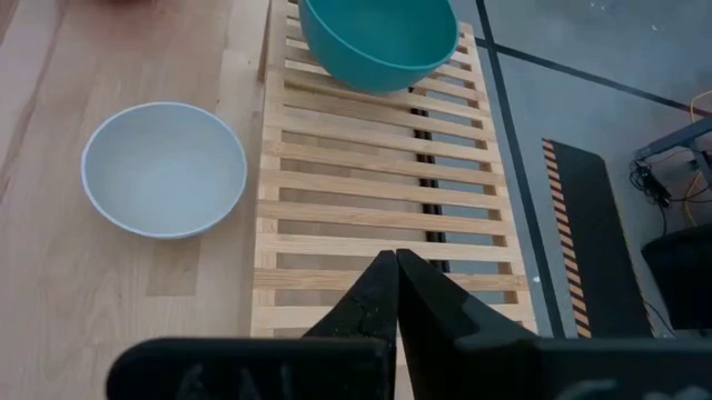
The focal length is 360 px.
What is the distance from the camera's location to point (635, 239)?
6.717 feet

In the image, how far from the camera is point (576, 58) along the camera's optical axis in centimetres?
257.3

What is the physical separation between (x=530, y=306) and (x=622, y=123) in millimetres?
2771

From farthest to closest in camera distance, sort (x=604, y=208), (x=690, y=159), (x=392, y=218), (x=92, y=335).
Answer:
(x=690, y=159) > (x=604, y=208) > (x=92, y=335) > (x=392, y=218)

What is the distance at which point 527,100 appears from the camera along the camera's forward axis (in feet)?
7.149

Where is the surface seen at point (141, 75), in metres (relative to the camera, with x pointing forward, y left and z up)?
(0.459, 0.279, 0.165)

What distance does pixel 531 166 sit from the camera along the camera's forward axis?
1.960 metres

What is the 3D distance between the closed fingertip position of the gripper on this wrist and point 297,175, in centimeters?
20.3

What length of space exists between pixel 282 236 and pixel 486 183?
22.0 centimetres

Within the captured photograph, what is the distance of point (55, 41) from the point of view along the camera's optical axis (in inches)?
17.15

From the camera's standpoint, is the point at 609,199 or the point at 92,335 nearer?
the point at 92,335

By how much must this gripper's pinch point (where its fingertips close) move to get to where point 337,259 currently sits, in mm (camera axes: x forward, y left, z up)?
(192, 28, -29)

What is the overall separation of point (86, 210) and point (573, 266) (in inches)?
78.57

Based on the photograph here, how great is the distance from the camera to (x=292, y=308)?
25.9cm

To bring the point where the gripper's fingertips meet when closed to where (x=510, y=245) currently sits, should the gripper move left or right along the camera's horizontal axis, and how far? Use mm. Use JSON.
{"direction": "right", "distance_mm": 139}

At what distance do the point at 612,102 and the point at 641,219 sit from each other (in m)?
0.900

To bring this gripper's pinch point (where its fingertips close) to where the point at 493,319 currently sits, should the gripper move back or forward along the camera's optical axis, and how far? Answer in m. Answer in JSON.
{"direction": "back", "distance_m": 0.045}

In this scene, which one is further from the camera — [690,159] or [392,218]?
[690,159]

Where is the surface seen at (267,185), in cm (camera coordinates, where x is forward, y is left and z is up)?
(28.7, 7.2, 1.4)

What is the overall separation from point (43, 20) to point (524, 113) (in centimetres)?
218.4

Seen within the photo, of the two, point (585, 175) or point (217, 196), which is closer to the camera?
point (217, 196)

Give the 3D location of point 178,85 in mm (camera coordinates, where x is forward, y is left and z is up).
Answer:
(472, 237, 156)

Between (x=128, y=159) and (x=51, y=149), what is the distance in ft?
0.292

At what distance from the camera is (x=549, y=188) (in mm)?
1944

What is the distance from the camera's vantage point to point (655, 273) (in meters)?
1.987

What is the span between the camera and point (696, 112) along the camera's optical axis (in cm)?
291.7

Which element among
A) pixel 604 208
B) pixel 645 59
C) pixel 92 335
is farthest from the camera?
pixel 645 59
